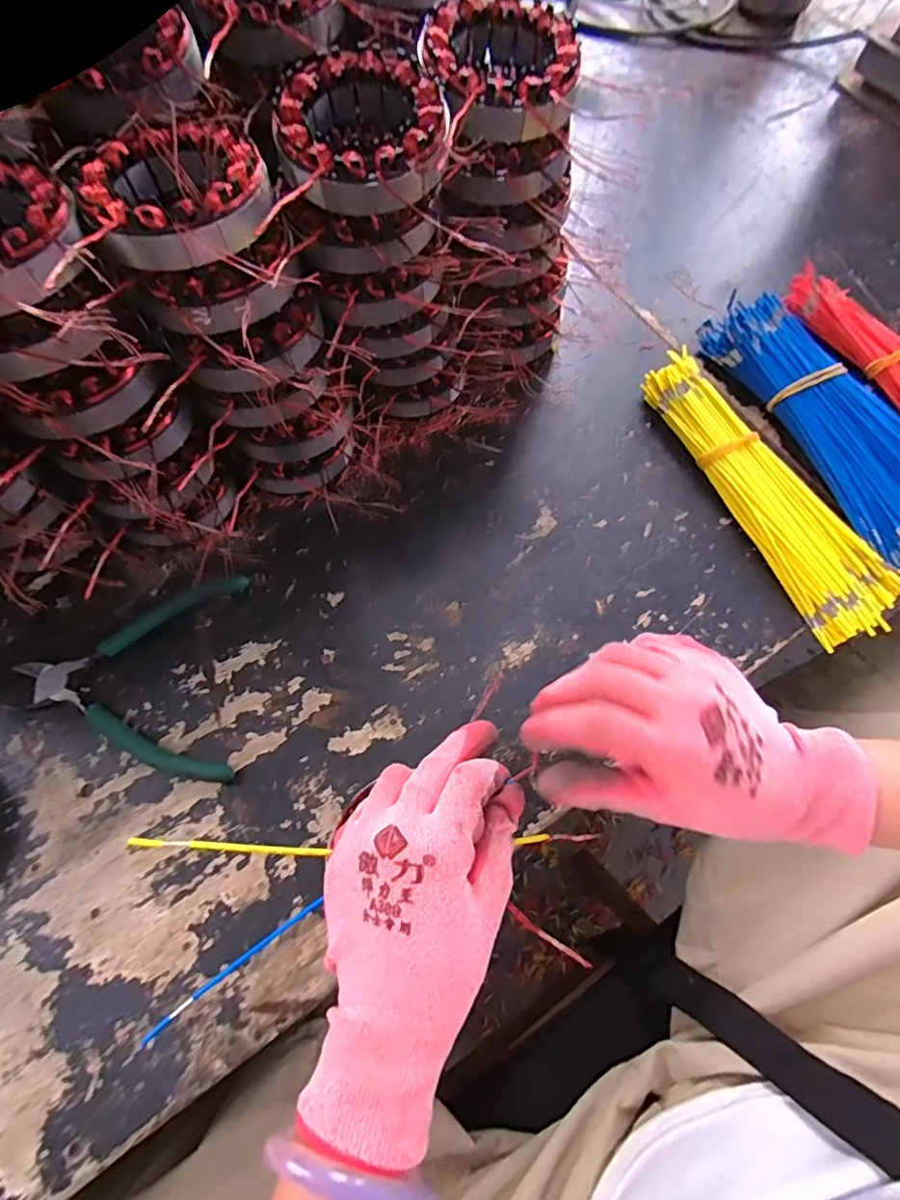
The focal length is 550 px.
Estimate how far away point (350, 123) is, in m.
0.27
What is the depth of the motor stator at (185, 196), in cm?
26.8
